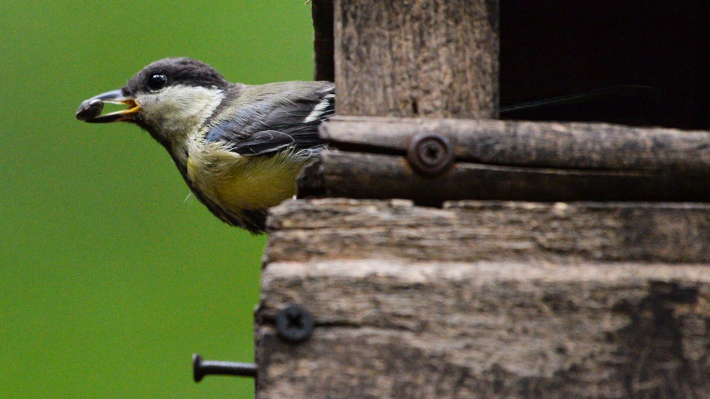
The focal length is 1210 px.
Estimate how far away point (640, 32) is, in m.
0.419
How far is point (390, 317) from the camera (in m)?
0.300
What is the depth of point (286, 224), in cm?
30.3
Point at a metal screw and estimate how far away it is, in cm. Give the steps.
Location: (221, 368)
Edges: (192, 367), (256, 370)
Apparent span = √((256 - 192)² + (370 - 367)²) = 64 px
Actual span ≈ 1.7 cm
Distance = focal length × actual span / apparent span = 1210 × 1.7 / 64 = 32.1 cm
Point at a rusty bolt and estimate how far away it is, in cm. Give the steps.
Location: (430, 154)
Edges: (407, 150), (453, 157)
Apparent span = √((453 - 407)² + (157 - 150)²) = 47 px
Actual span ≈ 1.2 cm
Distance = focal length × actual span / apparent span = 1210 × 1.2 / 47 = 30.9 cm
